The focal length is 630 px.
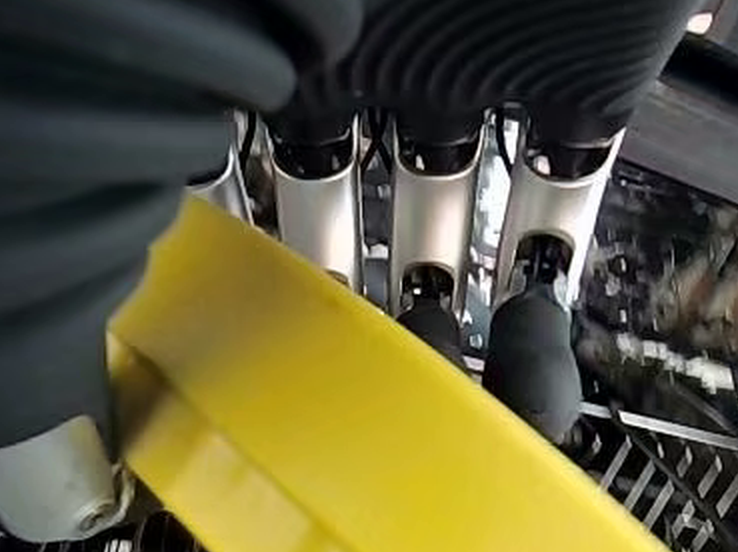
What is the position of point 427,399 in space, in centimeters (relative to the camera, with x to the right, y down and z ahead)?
(0.8, 1.6, 8.1)

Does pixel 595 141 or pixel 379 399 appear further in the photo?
pixel 595 141

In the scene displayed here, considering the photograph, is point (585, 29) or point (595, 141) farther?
point (595, 141)

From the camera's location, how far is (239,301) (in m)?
0.089

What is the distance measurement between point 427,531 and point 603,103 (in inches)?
2.58

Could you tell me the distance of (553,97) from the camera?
0.306 ft

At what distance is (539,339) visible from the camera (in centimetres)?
13.6

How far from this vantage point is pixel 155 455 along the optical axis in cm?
8.7

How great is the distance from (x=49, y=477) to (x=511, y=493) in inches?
2.31

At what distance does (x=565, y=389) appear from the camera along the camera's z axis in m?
0.127

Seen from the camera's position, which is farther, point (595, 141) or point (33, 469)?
point (595, 141)

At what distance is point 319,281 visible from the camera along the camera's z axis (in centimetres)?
9.0

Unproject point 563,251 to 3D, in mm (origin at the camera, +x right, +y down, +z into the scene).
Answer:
(42, -5, 141)

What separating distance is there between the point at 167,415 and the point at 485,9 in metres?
0.063

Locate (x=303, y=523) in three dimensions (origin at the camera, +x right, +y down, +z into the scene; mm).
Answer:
(-8, 31, 78)

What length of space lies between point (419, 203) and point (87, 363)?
0.084 m

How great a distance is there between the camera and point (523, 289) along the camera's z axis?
145mm

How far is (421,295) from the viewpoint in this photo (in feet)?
0.501

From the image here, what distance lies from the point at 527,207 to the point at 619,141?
0.022 m

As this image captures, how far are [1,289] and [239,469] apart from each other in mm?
37

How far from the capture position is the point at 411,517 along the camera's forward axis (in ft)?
0.250
